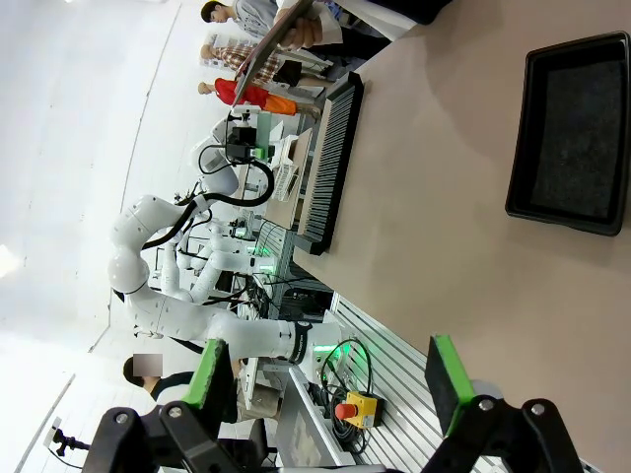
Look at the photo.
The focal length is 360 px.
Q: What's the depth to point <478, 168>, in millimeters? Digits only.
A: 419
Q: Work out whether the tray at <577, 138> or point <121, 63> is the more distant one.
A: point <121, 63>
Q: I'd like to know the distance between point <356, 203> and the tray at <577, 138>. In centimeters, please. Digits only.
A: 54.2
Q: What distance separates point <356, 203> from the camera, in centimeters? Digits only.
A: 78.1
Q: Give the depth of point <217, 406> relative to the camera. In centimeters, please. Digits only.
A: 11.5
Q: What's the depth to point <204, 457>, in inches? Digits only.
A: 3.1
